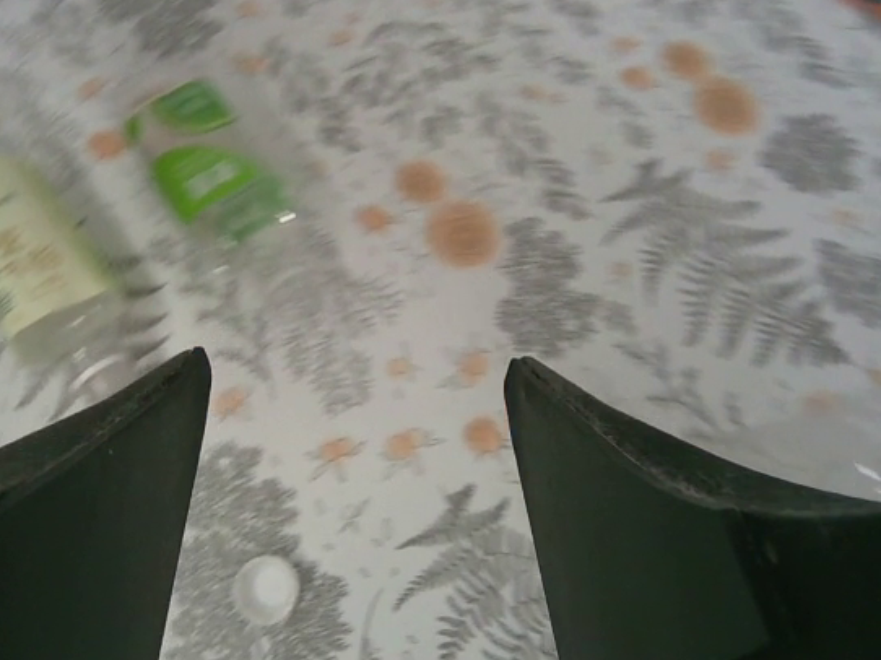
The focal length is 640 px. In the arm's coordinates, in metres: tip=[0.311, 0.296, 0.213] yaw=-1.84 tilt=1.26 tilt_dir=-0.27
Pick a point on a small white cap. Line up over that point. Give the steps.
Small white cap: pixel (267, 590)
Spot straight below the gripper: (360, 469)
Offset right in the image ≈ -0.045 m
Offset up in the image ≈ -0.057 m
Image right, in the arm's axes = (cos(yaw), sin(yaw)) = (cos(-1.84), sin(-1.84)) = (-0.266, -0.964)
Image up, in the arm's axes = (-sin(yaw), cos(yaw)) = (0.964, -0.266)
Move = offset right * image right + offset up * image up = -0.045 * (-0.266, -0.964) + (-0.057) * (0.964, -0.266) = (-0.043, 0.059) m
Goal = tip + move = (0.311, 0.296) + (-0.043, 0.059) = (0.268, 0.355) m
Distance to move = sqrt((-0.043)^2 + 0.059^2) = 0.073 m
Lined up to begin with (within 0.02 m)? 0.073 >= 0.02, so no
